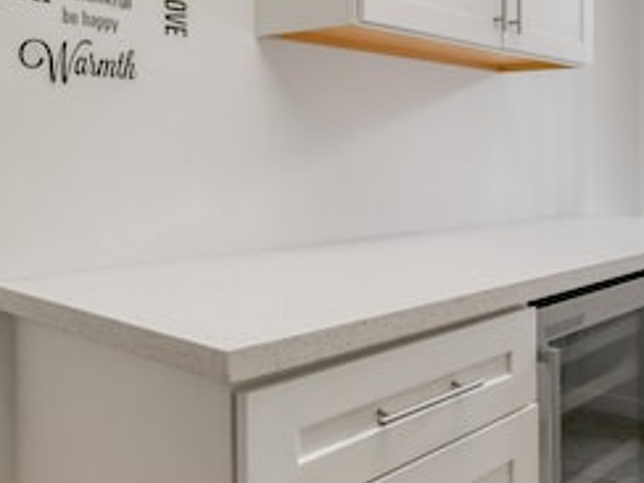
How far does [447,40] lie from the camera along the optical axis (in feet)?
5.52

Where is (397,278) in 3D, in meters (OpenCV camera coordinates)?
(0.14, 0.06, 1.36)

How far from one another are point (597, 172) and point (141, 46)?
1.86m

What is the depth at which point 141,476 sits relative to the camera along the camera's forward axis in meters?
1.12

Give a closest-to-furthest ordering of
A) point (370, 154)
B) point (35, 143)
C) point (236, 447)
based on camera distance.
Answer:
point (236, 447) < point (35, 143) < point (370, 154)

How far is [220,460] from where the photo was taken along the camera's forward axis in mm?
977

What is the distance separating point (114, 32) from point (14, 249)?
1.40 feet

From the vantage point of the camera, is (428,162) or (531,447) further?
(428,162)

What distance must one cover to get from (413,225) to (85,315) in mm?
1121

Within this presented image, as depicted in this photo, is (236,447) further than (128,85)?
No

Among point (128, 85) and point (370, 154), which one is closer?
point (128, 85)

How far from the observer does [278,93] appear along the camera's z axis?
1.76 meters

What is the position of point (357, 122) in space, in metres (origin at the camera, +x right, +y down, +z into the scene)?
(0.10, -0.30, 1.94)

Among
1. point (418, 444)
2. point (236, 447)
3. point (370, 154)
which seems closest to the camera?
point (236, 447)

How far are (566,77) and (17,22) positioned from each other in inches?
72.3

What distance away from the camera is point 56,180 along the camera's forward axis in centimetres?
146

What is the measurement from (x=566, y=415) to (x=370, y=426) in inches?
22.4

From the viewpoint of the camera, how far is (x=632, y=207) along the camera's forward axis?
2.98 m

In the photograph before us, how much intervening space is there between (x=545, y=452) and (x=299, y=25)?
38.2 inches

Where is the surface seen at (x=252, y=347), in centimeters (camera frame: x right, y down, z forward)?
(-7, 12, 92)

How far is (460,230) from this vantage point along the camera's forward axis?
2.17m

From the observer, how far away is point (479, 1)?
1732 mm

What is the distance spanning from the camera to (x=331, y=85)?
1870mm
